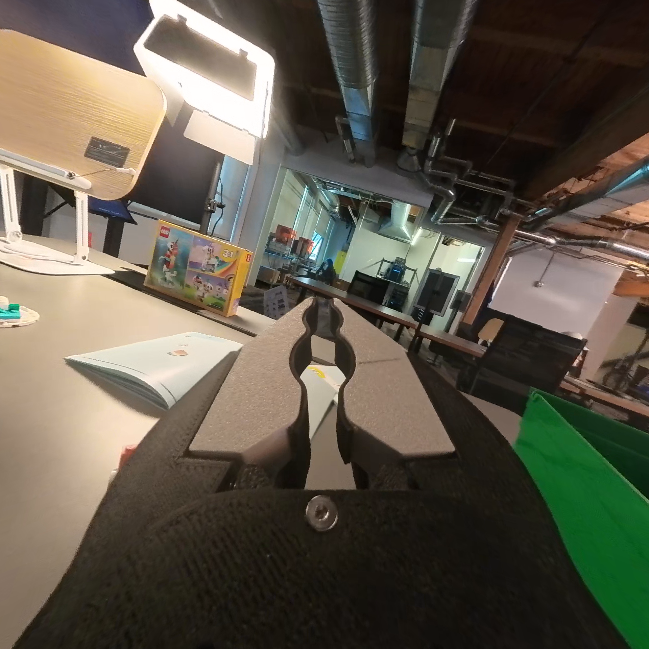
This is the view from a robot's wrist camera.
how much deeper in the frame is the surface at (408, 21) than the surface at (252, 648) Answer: 244.6 cm
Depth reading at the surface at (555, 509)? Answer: 22.1 cm
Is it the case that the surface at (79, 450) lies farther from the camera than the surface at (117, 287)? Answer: No
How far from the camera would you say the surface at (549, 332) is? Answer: 163.1 cm
